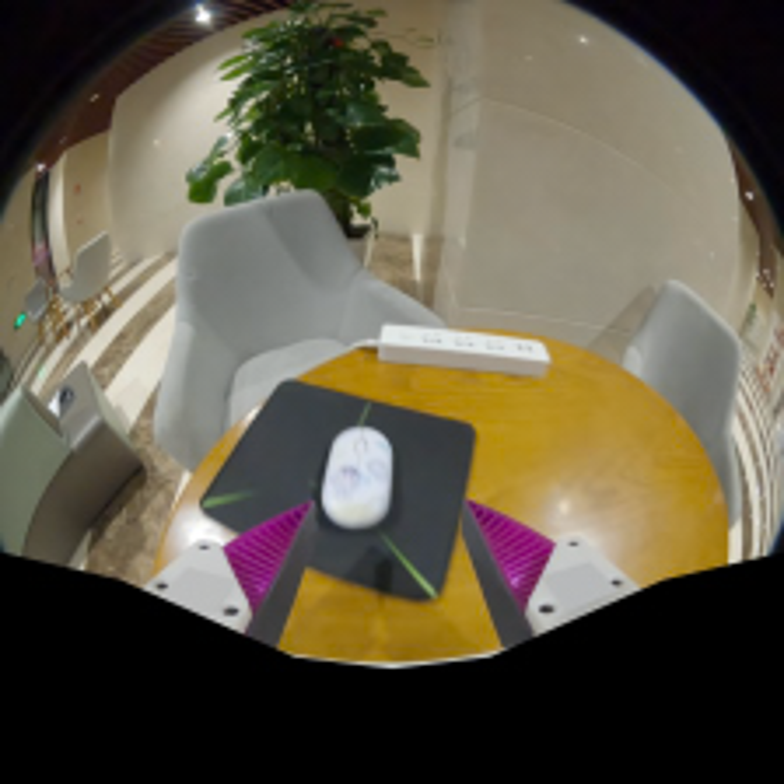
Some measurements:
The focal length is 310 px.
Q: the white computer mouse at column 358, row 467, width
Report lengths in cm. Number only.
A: 6
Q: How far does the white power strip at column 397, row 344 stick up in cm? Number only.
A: 3
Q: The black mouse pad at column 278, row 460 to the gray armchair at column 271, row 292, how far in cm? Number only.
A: 69
